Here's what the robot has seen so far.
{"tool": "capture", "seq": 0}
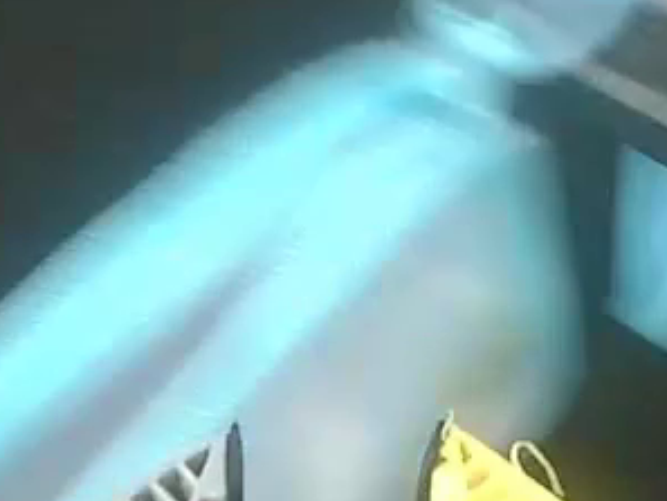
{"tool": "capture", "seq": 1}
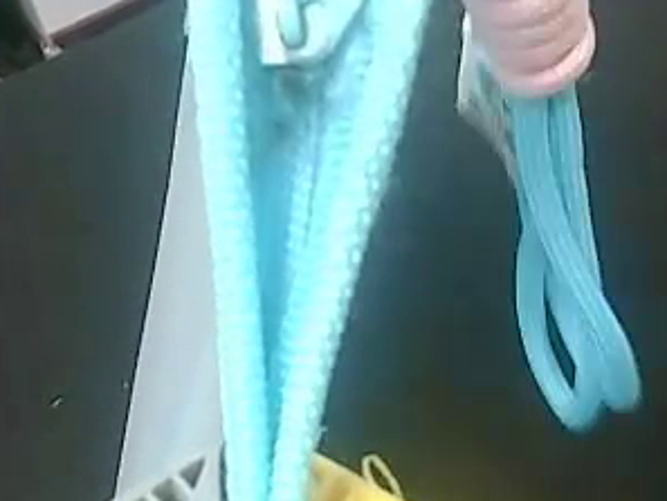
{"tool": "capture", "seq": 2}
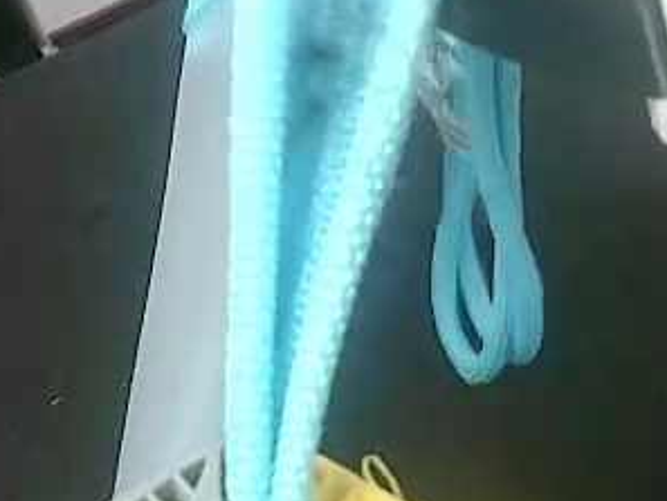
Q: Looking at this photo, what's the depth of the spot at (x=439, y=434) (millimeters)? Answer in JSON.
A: {"value_mm": 288}
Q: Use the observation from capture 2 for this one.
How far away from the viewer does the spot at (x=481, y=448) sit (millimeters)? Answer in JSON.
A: {"value_mm": 282}
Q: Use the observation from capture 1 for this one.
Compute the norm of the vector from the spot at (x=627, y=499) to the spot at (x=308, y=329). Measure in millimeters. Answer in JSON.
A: {"value_mm": 168}
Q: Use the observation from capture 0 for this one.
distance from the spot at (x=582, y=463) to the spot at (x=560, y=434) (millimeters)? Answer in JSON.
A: {"value_mm": 14}
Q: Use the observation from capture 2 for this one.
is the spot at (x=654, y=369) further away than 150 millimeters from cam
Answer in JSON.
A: {"value": true}
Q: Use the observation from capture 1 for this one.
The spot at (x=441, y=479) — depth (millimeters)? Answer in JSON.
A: {"value_mm": 279}
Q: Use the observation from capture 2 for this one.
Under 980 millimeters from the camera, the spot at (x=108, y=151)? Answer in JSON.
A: {"value": true}
